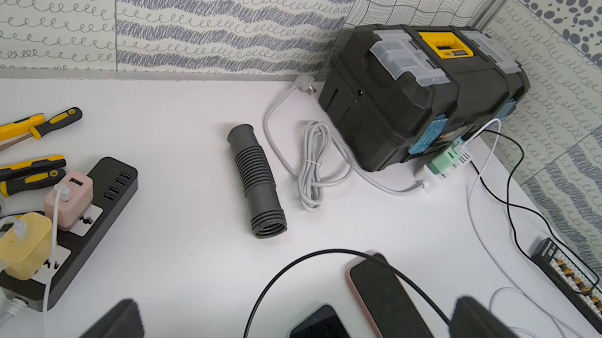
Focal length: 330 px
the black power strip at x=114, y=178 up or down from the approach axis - down
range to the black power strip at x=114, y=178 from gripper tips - 383 mm
